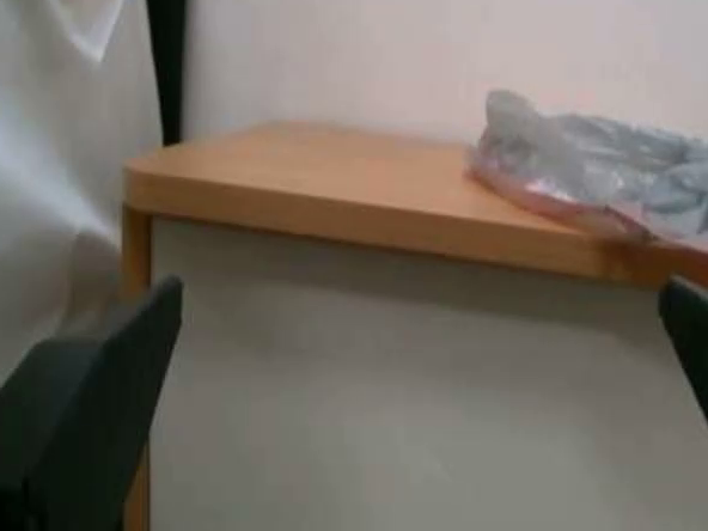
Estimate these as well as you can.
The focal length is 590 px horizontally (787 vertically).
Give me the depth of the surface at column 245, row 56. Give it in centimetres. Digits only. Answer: 56
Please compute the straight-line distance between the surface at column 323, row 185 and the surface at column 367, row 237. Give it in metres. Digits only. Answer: 0.03
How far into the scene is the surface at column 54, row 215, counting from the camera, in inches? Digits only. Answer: 12
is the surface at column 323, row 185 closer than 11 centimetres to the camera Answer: No.
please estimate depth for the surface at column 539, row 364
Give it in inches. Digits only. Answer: 10
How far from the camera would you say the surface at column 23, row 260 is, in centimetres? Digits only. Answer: 28
